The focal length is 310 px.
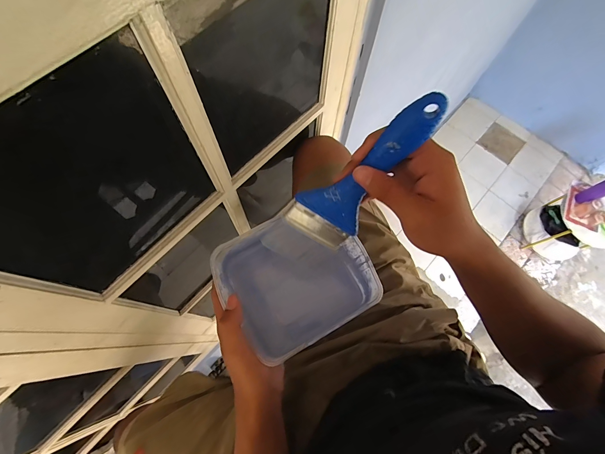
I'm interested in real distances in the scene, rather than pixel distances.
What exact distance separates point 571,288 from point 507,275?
2514mm

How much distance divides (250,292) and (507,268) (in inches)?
11.25

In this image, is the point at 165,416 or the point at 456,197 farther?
the point at 165,416

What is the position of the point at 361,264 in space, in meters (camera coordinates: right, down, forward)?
(0.075, 0.047, 0.388)

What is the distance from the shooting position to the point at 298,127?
569 mm

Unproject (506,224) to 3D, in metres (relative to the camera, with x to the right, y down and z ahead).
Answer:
(1.580, -0.023, 2.373)

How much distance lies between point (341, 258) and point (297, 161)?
326 mm

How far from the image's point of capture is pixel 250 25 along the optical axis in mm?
2105

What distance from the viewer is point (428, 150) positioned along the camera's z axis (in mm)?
244

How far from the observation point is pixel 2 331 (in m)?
0.334

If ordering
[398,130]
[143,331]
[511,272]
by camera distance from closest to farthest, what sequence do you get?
[398,130], [511,272], [143,331]

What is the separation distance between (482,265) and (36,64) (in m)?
0.371

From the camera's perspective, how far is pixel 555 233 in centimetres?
208.4

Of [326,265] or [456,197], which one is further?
[326,265]

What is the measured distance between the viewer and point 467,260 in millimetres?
269

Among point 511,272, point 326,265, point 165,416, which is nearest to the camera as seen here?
point 511,272

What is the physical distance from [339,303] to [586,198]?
85.33 inches

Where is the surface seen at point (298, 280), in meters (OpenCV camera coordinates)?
(-0.006, 0.073, 0.416)

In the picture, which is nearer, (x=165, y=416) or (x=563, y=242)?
(x=165, y=416)

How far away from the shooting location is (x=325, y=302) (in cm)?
41.3

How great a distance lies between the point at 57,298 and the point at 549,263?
2.743m

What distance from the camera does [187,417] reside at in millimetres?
534

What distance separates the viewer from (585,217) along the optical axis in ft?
6.008
